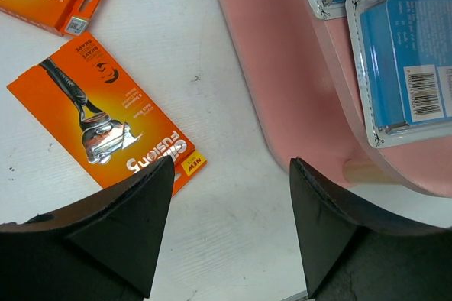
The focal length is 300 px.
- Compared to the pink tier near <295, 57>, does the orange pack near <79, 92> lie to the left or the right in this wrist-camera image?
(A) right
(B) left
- (B)
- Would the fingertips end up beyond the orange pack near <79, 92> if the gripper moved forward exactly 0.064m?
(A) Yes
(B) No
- (B)
